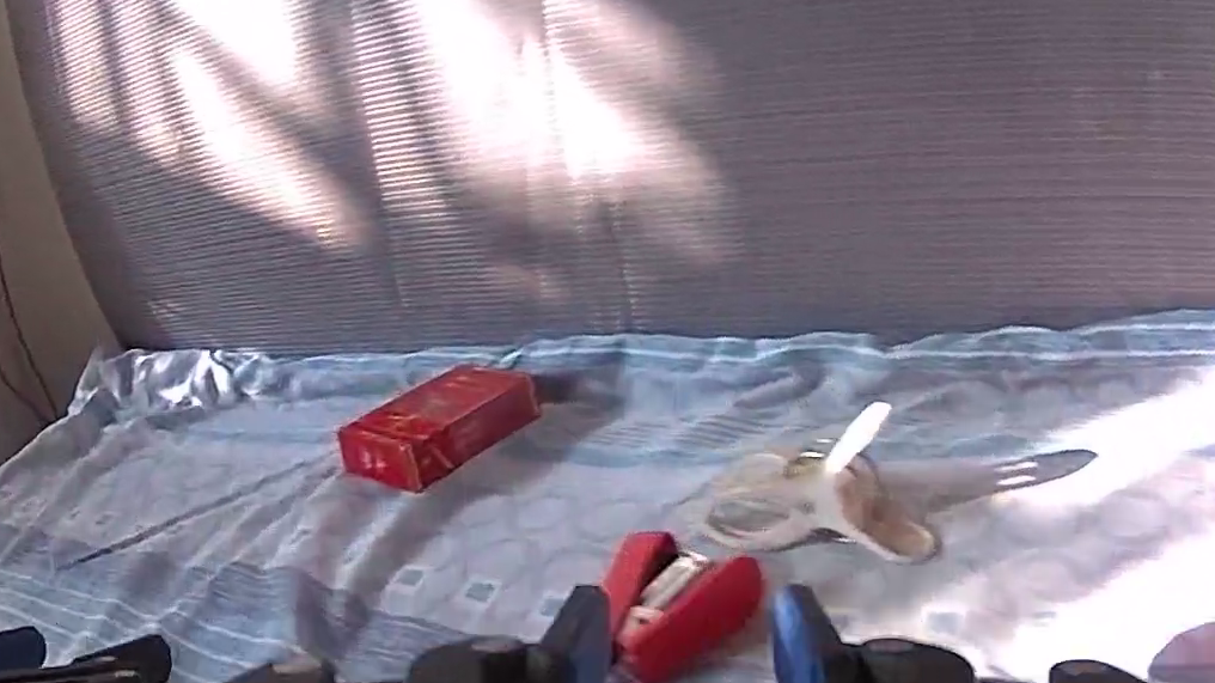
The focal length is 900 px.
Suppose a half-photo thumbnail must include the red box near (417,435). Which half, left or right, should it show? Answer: left
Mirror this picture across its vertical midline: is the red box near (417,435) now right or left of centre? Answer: right
